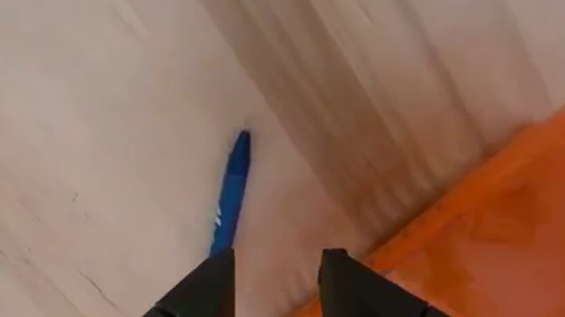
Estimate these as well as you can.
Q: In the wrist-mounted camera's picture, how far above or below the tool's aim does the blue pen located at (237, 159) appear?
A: 1.2 cm up
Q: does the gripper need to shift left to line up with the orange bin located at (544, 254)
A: no
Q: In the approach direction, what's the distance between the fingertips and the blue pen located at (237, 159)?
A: ~5.0 cm
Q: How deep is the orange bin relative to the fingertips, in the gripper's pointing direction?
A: ~4.3 cm
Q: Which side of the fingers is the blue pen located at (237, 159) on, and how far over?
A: 1.1 cm to the left
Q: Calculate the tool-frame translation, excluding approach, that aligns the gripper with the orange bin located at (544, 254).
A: 9.6 cm to the right; 2.1 cm down
